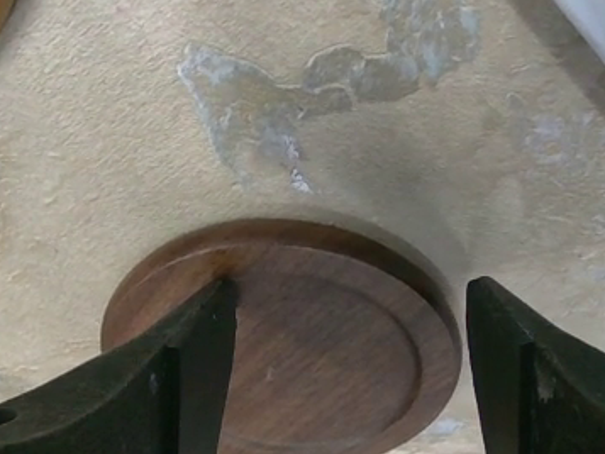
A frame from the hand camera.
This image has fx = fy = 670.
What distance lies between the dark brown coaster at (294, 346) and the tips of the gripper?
2.4 centimeters
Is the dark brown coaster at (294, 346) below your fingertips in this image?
yes
